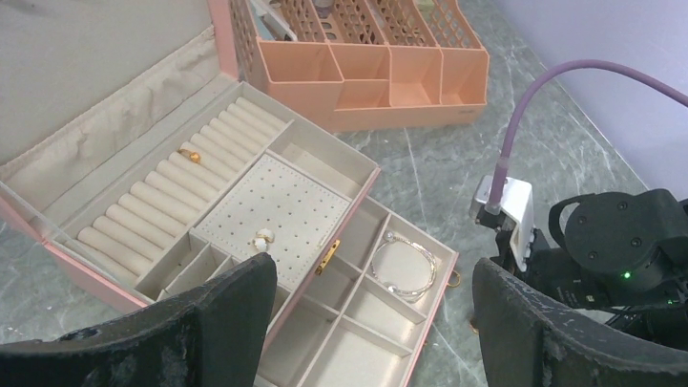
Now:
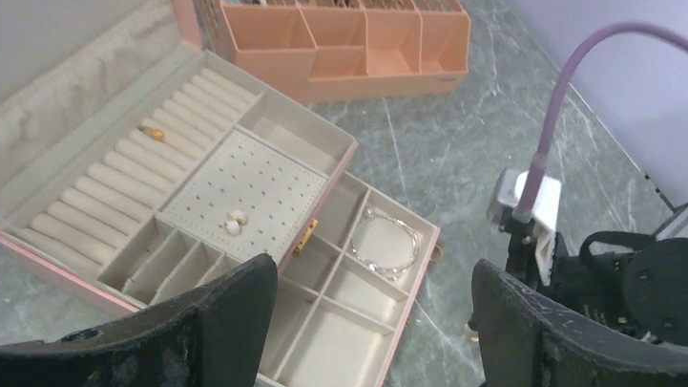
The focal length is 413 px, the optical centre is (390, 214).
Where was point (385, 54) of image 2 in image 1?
[408, 87]
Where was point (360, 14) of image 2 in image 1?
[384, 50]
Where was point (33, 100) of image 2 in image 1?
[90, 124]
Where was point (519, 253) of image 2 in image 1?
moved
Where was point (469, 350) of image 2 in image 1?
[486, 376]
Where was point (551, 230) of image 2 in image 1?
moved
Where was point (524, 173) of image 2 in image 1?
moved
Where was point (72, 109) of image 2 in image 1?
[121, 132]
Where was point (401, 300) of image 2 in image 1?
[419, 322]
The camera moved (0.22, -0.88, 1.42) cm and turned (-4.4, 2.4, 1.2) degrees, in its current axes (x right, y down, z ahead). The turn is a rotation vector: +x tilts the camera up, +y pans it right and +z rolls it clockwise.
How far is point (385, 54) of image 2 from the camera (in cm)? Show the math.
In image 1: (408, 87)
Lens distortion: small
With the camera's turn undone = (408, 87) rotated by (4.4, -2.4, -1.2) degrees = (388, 51)
Parallax in x = 388 − 385 = 3 px, too small to triangulate
Depth ≈ 57.0 cm
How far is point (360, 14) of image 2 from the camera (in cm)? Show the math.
In image 1: (384, 50)
Lens distortion: small
With the camera's turn undone = (384, 50) rotated by (4.4, -2.4, -1.2) degrees = (362, 12)
Parallax in x = 362 − 360 = 2 px, too small to triangulate
Depth ≈ 48.6 cm
